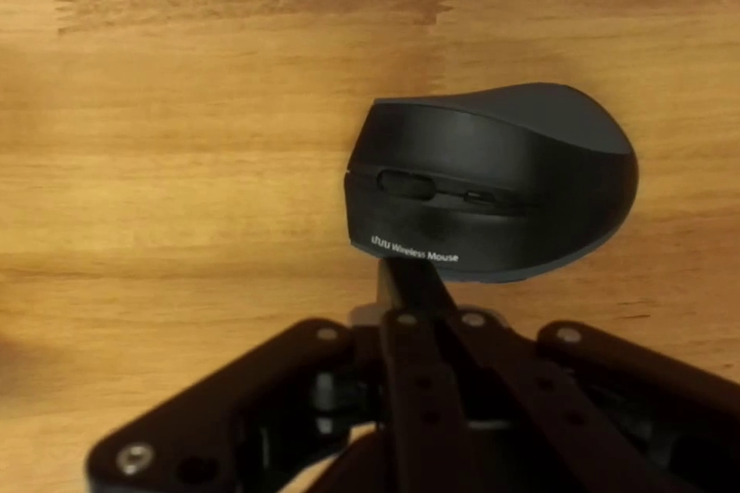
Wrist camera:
### What would you say the width of the mouse is? Use a full sentence.
The true width of the mouse is 63 mm.

### Give me the longest visible dimension of the mouse. Use a full sentence.
The estimate for the length of the mouse is 97 mm.

